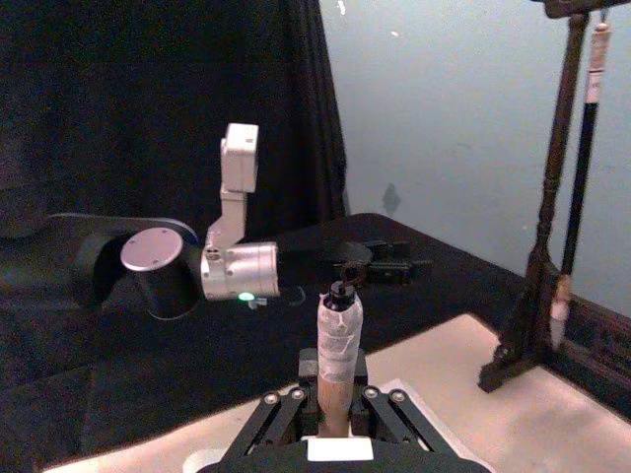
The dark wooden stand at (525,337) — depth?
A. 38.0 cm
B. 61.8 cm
A
